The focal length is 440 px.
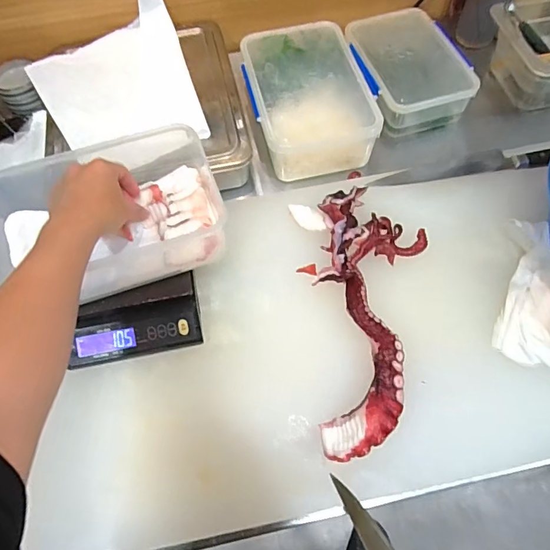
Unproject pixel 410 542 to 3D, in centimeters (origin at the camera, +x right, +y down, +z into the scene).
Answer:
(35.8, 70.7, 115.5)

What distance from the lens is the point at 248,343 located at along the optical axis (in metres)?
0.511

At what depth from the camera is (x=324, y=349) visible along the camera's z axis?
0.506 m

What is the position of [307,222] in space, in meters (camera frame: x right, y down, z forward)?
(0.042, -0.069, 0.577)

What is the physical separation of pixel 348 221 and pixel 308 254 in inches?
2.87

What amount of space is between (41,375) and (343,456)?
0.933 feet

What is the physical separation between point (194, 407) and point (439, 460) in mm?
268

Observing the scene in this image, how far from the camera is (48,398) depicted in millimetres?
314

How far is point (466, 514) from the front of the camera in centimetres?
118.0

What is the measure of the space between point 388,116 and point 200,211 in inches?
12.76

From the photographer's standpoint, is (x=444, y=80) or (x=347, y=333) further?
(x=444, y=80)

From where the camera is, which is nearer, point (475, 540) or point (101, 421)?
point (101, 421)

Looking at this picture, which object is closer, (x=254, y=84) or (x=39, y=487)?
(x=39, y=487)

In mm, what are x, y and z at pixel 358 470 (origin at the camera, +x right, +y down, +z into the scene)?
(84, 197, 439)

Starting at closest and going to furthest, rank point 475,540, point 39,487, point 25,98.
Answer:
point 39,487 < point 25,98 < point 475,540

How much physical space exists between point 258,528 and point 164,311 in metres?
0.245

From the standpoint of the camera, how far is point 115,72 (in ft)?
2.228

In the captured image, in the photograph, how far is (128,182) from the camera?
0.515m

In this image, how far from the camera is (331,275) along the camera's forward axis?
1.747 feet

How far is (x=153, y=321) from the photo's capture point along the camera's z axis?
1.627 feet

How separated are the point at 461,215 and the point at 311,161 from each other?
0.709 ft

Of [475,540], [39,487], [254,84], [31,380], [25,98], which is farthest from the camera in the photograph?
[475,540]

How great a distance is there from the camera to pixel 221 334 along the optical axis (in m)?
0.512
